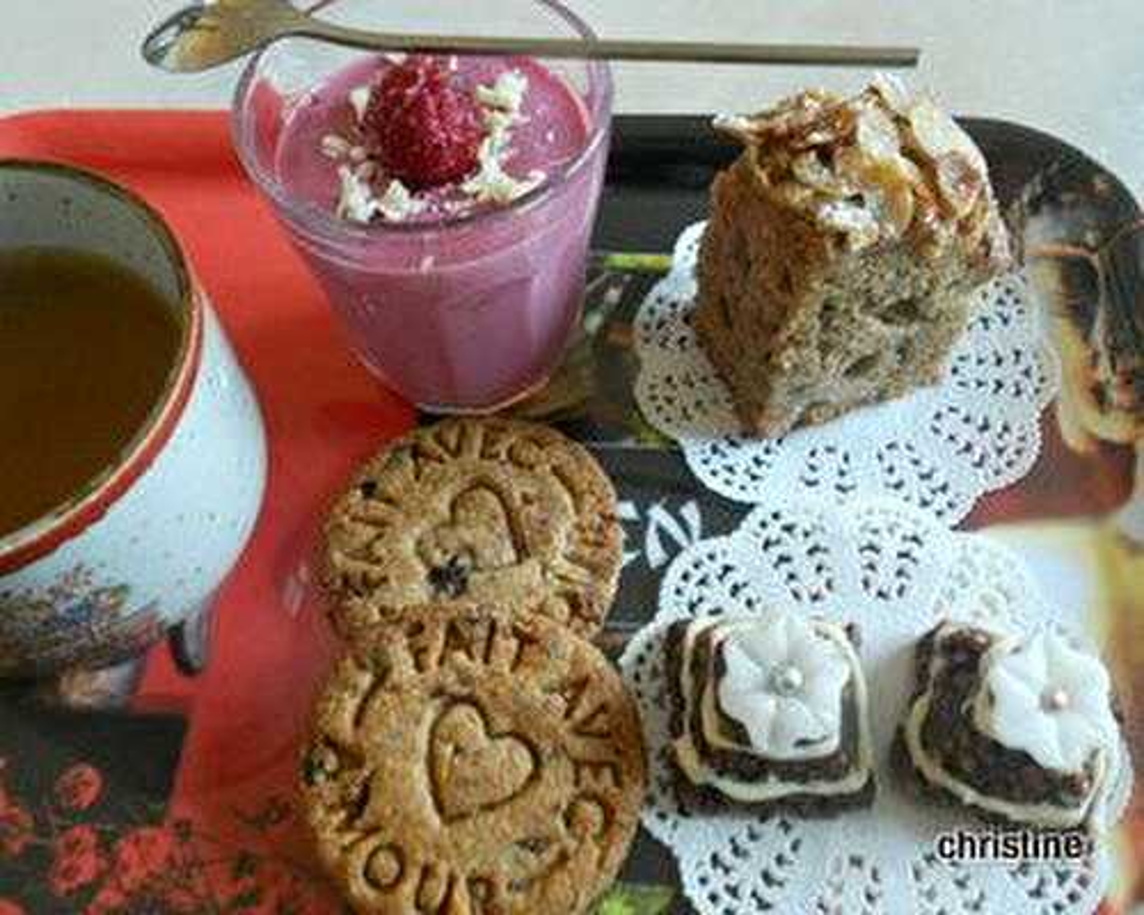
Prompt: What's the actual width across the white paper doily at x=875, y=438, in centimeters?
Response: About 8.2 centimeters

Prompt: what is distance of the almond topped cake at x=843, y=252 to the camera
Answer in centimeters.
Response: About 44.0 centimeters

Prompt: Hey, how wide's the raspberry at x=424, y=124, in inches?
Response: About 0.8 inches

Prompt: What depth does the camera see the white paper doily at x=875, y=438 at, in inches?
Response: About 19.3 inches

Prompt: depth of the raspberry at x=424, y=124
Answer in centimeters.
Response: About 44.8 centimeters

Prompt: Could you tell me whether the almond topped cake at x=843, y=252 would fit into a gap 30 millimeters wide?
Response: Nope

